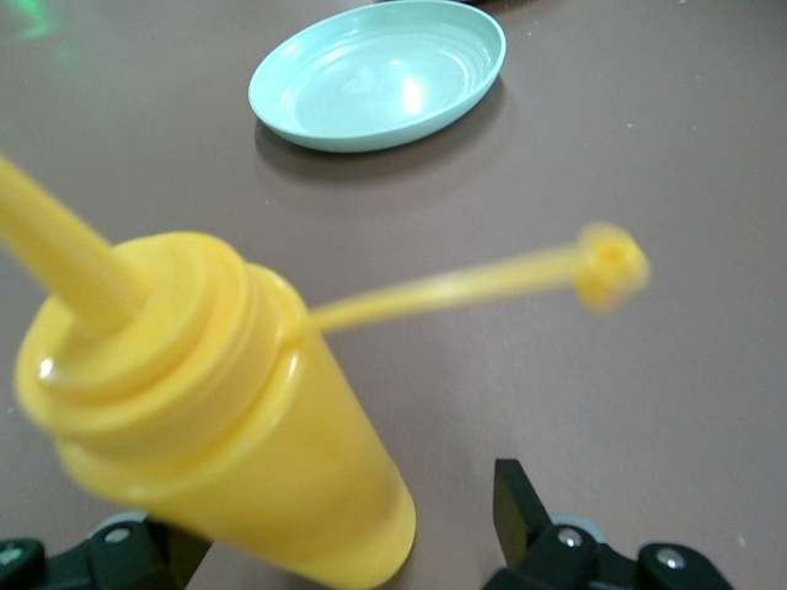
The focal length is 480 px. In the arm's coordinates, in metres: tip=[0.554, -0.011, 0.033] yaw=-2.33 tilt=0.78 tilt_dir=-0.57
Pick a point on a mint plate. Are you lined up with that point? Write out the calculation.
Mint plate: at (380, 74)
Where the gripper would land if it went straight down: (365, 470)
Error right in the picture ≈ -0.003 m
Error up in the picture ≈ 0.325 m
Picture right, in the arm's axes = (cos(yaw), sin(yaw)) = (cos(-2.33), sin(-2.33)) = (-0.688, -0.725)
Picture up, in the arm's axes = (-sin(yaw), cos(yaw)) = (0.725, -0.688)
Move = error right × picture right + error up × picture up = -0.003 × (-0.688, -0.725) + 0.325 × (0.725, -0.688) = (0.238, -0.221) m
New position = tip + move = (0.554, -0.011) + (0.238, -0.221) = (0.792, -0.232) m
Distance to move = √(0.238² + (-0.221)²) = 0.325 m
Lined up (within 0.02 m)? 0.325 ≥ 0.02, so no
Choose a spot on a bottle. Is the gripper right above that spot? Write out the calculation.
Bottle: at (220, 418)
Where the gripper would land if it went straight down: (365, 470)
Error right in the picture ≈ 0.004 m
Error up in the picture ≈ -0.023 m, ignoring height (the point only appears above the landing spot because of the viewpoint)
Picture right, in the arm's axes = (cos(yaw), sin(yaw)) = (cos(-2.33), sin(-2.33)) = (-0.688, -0.725)
Picture up, in the arm's axes = (-sin(yaw), cos(yaw)) = (0.725, -0.688)
Move = error right × picture right + error up × picture up = 0.004 × (-0.688, -0.725) + (-0.023) × (0.725, -0.688) = (-0.019, 0.013) m
New position = tip + move = (0.554, -0.011) + (-0.019, 0.013) = (0.535, 0.002) m
Distance to move = √((-0.019)² + 0.013²) = 0.023 m
Lined up (within 0.02 m)? 0.023 ≥ 0.02, so no
